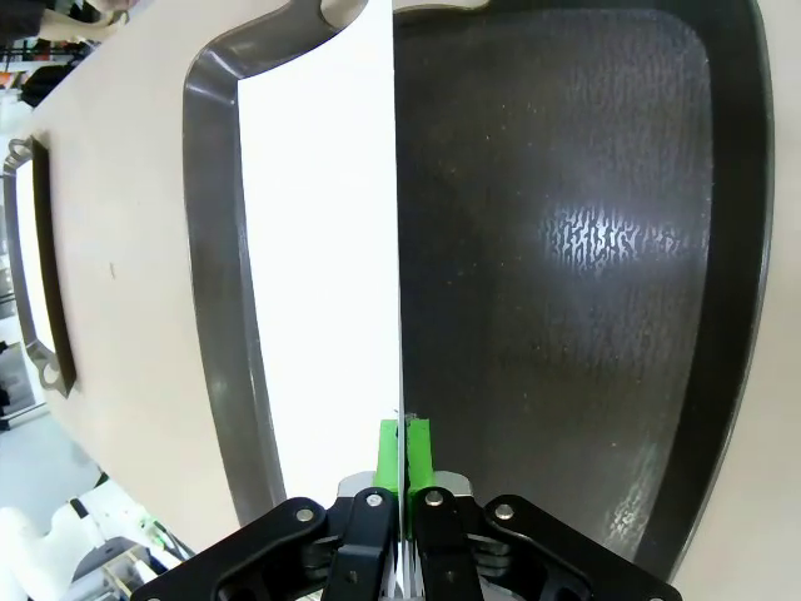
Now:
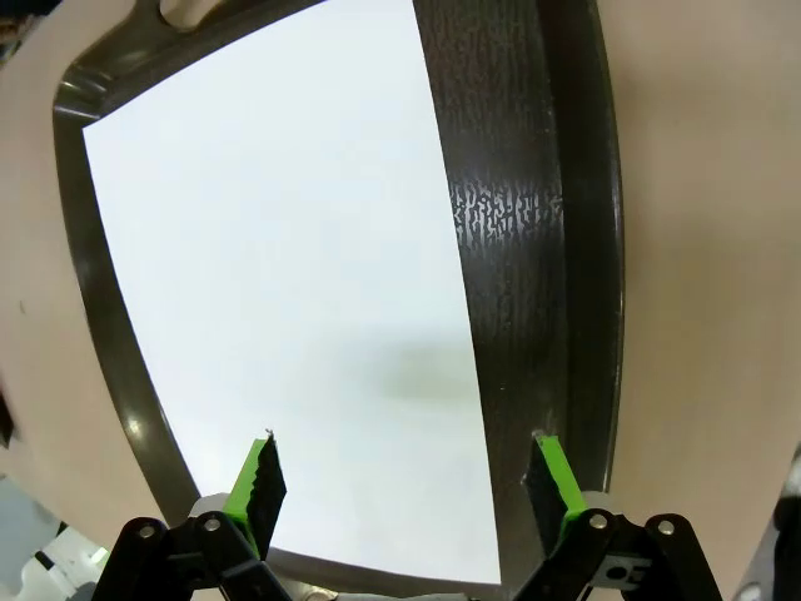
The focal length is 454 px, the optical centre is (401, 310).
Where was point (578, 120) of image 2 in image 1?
[729, 203]
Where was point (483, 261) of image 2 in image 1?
[620, 318]
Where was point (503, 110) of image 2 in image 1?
[664, 180]
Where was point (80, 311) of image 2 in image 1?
[180, 285]
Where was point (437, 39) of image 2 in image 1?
[610, 96]
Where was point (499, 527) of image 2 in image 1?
hidden
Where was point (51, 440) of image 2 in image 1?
[118, 399]
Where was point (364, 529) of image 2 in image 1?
hidden
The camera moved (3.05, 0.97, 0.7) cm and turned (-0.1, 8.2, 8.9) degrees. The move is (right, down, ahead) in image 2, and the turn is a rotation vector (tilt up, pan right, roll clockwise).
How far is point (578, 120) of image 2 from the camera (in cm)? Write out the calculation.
In image 1: (729, 203)
Lens distortion: too large to triangulate
Depth: about 13.8 cm
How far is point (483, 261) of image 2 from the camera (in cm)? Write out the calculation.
In image 1: (620, 318)
Lens distortion: too large to triangulate
Depth: about 16.8 cm
